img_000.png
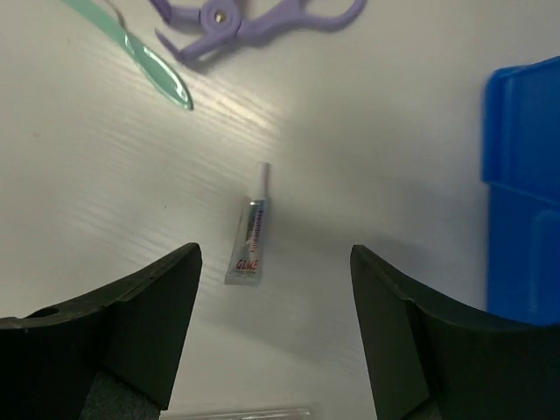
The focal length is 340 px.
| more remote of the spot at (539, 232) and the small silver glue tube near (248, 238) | small silver glue tube near (248, 238) |
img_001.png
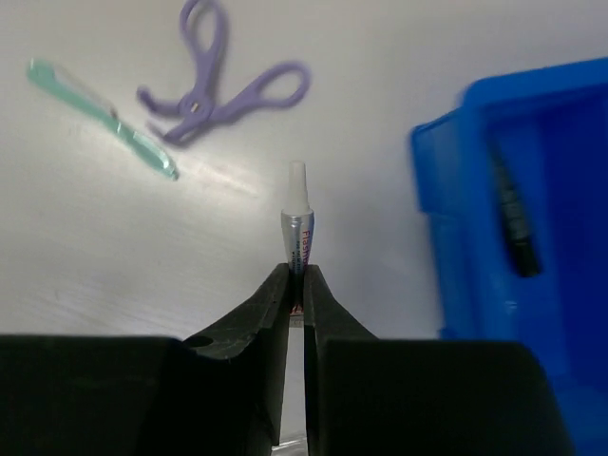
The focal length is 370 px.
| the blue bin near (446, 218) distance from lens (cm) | 20.1 |
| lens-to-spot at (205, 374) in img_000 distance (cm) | 21.5 |
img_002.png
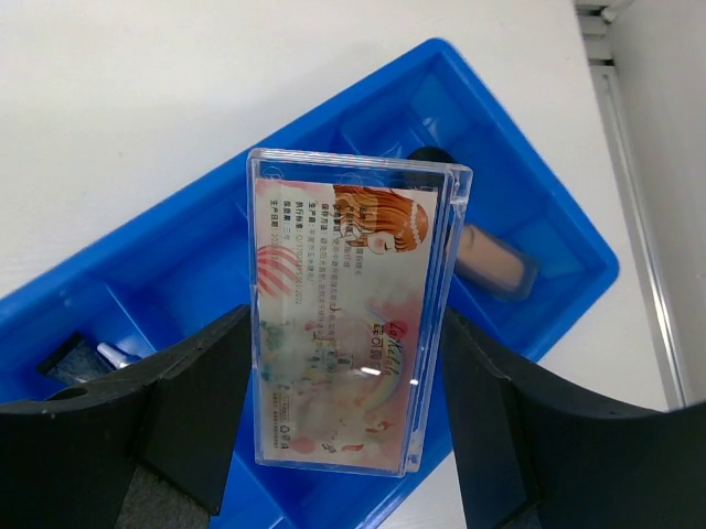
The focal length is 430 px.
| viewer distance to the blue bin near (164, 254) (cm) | 25.9 |
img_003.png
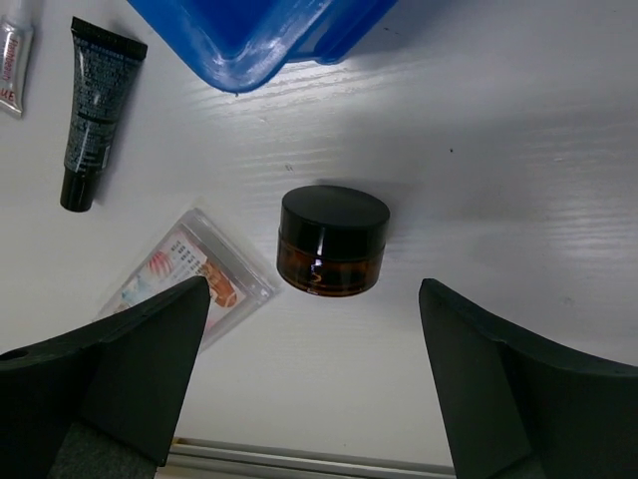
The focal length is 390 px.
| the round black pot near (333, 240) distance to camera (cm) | 14.5 |
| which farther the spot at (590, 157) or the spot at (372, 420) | spot at (372, 420) |
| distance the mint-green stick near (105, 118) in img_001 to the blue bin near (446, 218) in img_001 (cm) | 20.1 |
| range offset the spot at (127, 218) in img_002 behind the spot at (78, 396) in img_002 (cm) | 22.1 |
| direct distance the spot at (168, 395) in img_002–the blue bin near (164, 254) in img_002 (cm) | 19.7 |
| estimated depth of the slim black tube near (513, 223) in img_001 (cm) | 22.6 |
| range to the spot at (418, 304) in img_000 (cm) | 8.2 |
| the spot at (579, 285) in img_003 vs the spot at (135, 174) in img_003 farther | spot at (135, 174) in img_003 |
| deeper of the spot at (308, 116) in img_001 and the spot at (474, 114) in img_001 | spot at (308, 116) in img_001 |
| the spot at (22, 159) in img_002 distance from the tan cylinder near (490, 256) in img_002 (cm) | 32.9 |
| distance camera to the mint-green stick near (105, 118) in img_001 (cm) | 21.4 |
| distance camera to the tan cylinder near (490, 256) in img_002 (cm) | 31.9 |
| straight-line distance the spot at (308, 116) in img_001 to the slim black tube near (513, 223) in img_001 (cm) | 14.1 |
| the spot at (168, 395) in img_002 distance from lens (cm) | 8.2 |
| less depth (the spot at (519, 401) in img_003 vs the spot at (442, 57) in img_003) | spot at (519, 401) in img_003 |
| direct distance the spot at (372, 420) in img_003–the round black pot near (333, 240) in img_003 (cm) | 14.7 |
